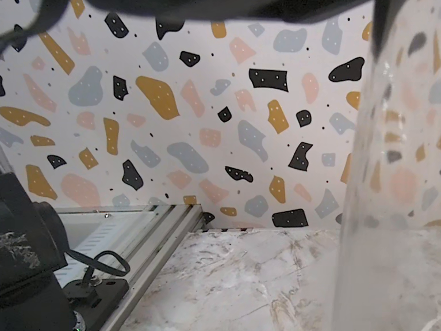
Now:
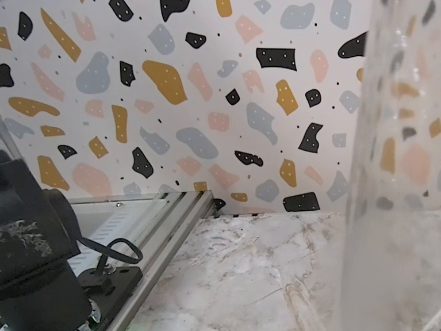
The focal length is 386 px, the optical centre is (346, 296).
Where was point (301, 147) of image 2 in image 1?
[291, 164]
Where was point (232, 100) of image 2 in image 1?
[224, 117]
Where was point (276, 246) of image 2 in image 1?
[264, 261]
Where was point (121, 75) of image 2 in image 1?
[114, 89]
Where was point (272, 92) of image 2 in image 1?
[264, 112]
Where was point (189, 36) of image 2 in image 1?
[183, 55]
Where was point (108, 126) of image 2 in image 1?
[99, 138]
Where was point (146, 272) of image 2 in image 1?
[133, 285]
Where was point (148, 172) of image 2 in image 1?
[137, 185]
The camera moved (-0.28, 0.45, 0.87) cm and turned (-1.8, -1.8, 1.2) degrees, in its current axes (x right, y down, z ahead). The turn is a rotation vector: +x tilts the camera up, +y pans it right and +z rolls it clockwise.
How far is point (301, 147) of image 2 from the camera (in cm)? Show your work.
Match in image 1: (291, 164)
Lens distortion: small, but non-square pixels can throw off triangulation
Depth by eye ~ 57.9 cm
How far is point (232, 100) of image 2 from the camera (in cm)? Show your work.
Match in image 1: (224, 117)
Lens distortion: small, but non-square pixels can throw off triangulation
Depth by eye ~ 54.8 cm
